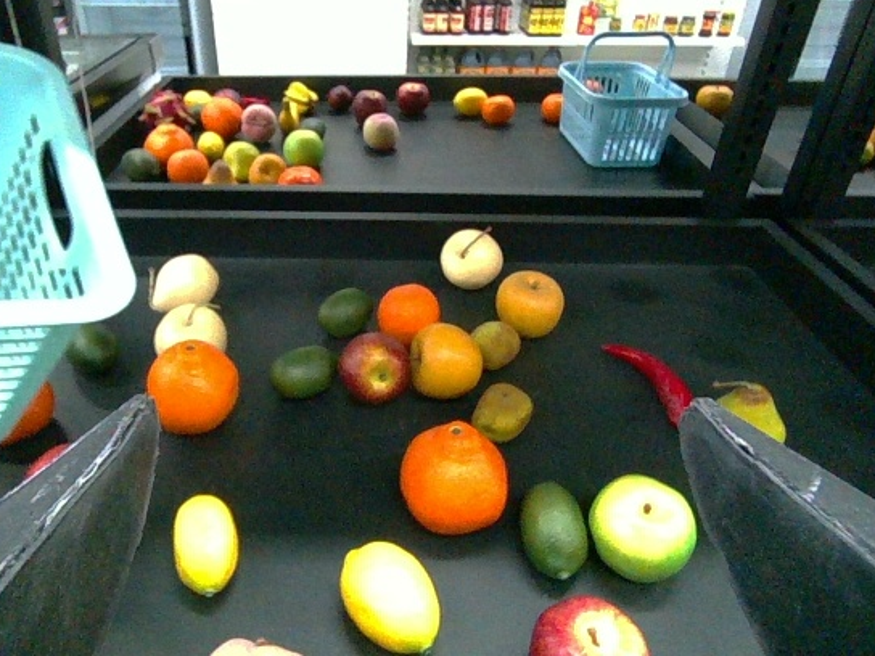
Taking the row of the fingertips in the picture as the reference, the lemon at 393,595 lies below it.
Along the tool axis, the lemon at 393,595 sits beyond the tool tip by 22.5 cm.
